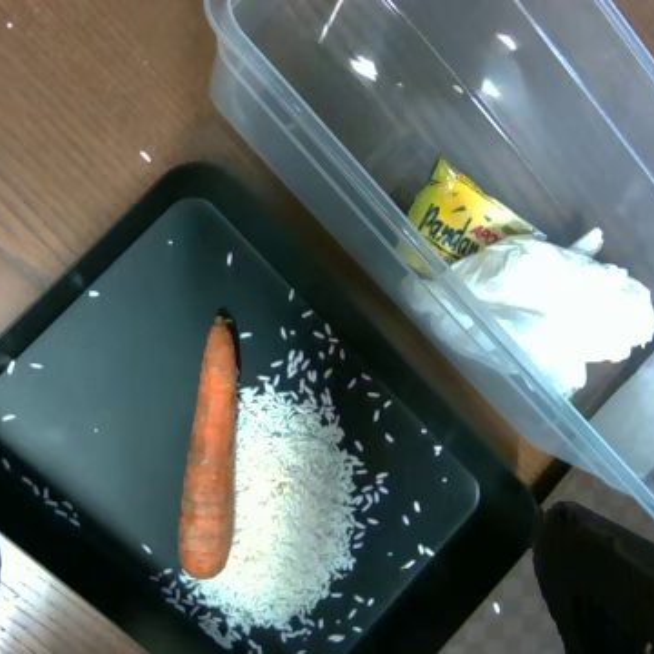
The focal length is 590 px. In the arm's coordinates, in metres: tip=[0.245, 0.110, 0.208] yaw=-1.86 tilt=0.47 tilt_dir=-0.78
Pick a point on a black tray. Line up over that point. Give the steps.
Black tray: at (51, 436)
Where the gripper would land: (161, 372)
Offset right in the image ≈ -0.055 m
Offset up in the image ≈ -0.032 m
Image right, in the arm's axes = (cos(yaw), sin(yaw)) = (cos(-1.86), sin(-1.86)) = (-0.285, -0.958)
Image up, in the arm's axes = (-sin(yaw), cos(yaw)) = (0.958, -0.285)
Move = offset right × image right + offset up × image up = -0.055 × (-0.285, -0.958) + (-0.032) × (0.958, -0.285) = (-0.015, 0.062) m
Target = tip + move = (0.245, 0.110) + (-0.015, 0.062) = (0.230, 0.172) m
Distance to move = √((-0.015)² + 0.062²) = 0.064 m
Lined up before moving (within 0.02 m)? 0.064 ≥ 0.02, so no
